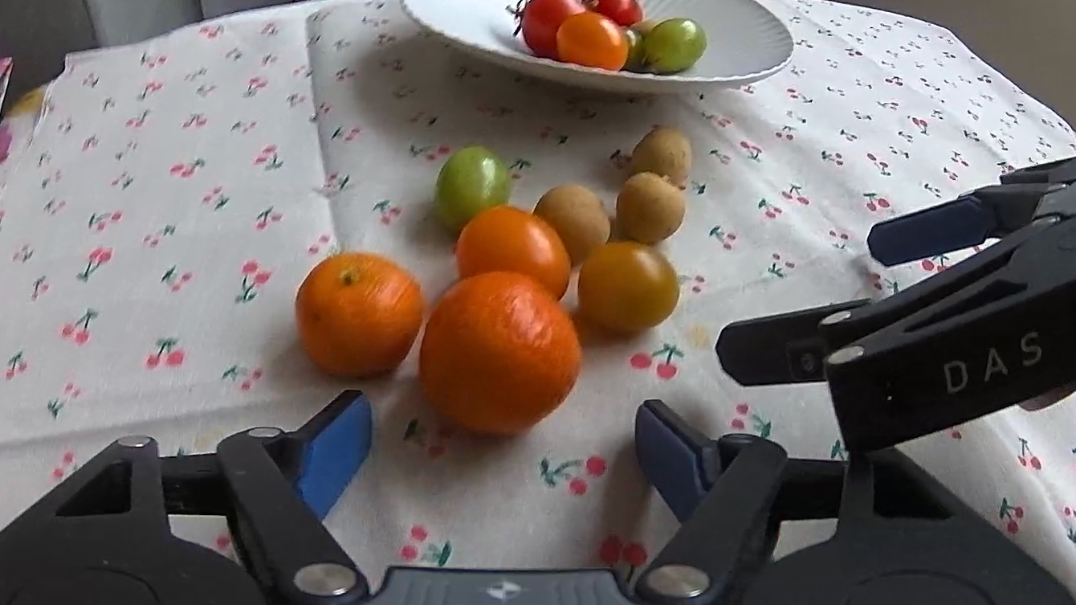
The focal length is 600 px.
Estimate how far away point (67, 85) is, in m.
0.298
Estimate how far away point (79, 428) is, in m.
0.150
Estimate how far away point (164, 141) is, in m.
0.265
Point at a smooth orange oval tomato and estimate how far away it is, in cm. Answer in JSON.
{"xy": [590, 39], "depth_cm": 26.1}
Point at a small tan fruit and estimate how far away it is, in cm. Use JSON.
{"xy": [652, 206], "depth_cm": 20.7}
